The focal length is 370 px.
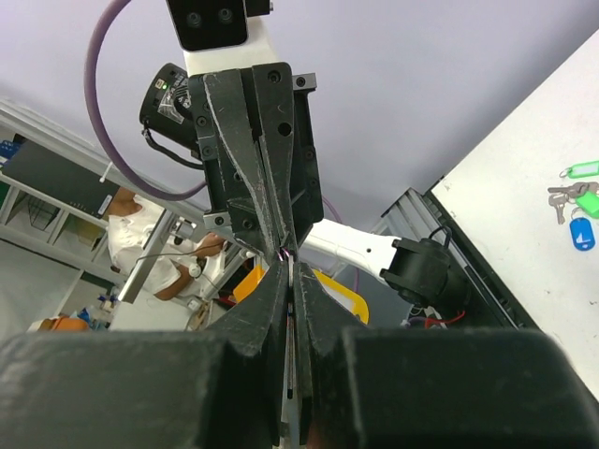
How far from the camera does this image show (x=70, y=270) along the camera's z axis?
9.642ft

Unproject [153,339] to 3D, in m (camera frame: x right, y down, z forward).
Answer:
(-0.013, 0.011, 0.034)

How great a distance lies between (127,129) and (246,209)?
0.53 meters

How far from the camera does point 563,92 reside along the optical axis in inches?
23.67

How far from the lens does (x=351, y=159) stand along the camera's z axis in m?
0.75

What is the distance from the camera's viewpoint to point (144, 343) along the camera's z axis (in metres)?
0.03

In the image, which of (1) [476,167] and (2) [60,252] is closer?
(1) [476,167]

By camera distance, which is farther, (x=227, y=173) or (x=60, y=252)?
(x=60, y=252)

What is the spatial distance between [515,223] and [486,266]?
0.260 feet

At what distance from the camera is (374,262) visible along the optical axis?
0.53 metres

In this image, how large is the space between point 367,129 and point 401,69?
12.1 cm

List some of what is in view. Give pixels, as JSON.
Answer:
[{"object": "thin flat silver key", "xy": [291, 273]}]

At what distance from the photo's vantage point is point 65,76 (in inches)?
23.26

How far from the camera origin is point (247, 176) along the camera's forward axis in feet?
0.63

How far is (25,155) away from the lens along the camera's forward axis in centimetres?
76.3

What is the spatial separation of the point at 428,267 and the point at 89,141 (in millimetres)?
610

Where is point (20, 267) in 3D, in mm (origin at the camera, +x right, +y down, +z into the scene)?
(-2060, 326, 2704)

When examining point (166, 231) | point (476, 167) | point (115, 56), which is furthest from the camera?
point (166, 231)
